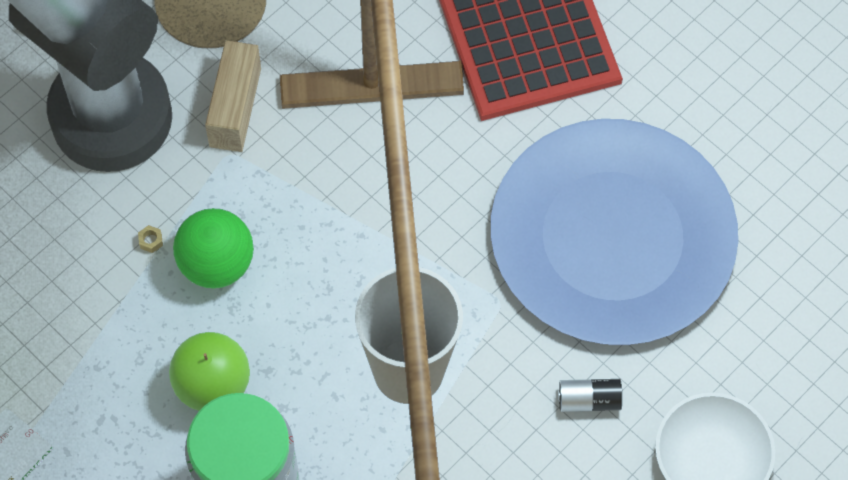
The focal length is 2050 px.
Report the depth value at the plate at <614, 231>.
about 1.75 m

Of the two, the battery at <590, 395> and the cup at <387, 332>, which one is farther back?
the battery

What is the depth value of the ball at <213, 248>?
about 1.67 m

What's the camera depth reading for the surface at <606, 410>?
about 1.68 m

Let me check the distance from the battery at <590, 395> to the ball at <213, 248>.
about 0.33 m

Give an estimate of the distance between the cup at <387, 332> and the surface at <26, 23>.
about 0.43 m

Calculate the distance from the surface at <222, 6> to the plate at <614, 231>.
about 0.41 m

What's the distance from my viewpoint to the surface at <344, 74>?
about 1.80 m

